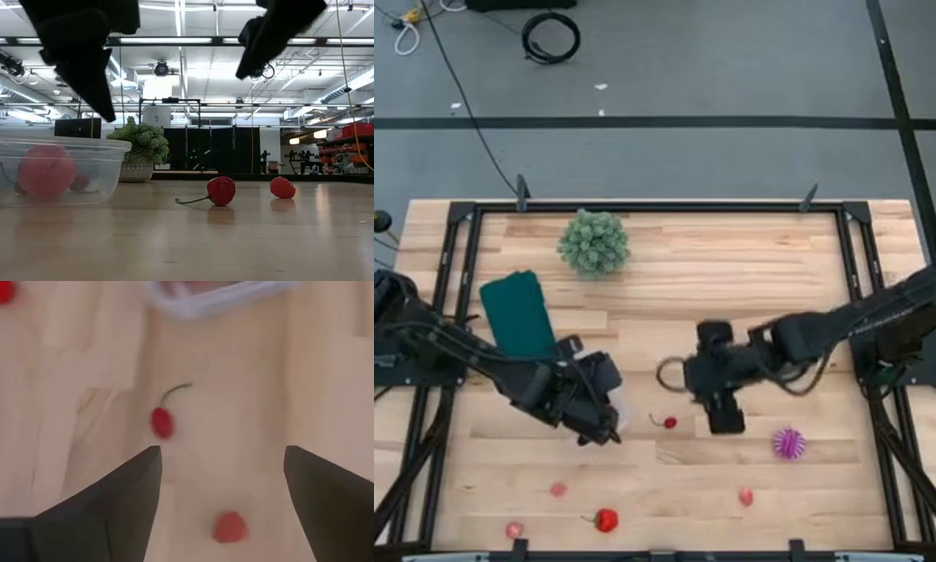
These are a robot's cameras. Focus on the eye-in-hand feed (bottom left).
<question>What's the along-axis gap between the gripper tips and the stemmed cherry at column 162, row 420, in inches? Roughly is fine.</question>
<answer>In the pointing direction, the distance still to close between the jaws and the stemmed cherry at column 162, row 420 is 5 inches.</answer>
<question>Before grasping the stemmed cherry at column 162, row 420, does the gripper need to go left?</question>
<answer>yes</answer>
